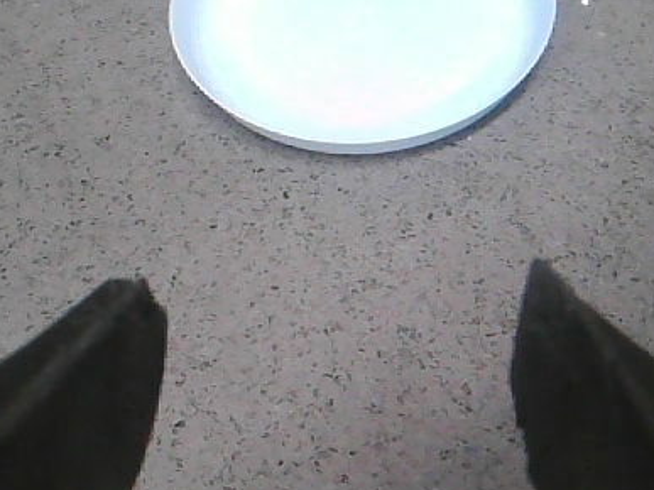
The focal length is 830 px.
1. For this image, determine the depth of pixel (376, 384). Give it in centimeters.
30.8 centimeters.
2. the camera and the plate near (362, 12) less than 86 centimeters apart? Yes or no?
Yes.
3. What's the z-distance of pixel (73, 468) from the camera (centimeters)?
9.5 centimeters.
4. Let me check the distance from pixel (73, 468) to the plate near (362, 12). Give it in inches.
13.5 inches.
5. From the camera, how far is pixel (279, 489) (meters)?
0.292 meters.
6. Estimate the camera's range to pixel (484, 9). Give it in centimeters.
39.7 centimeters.
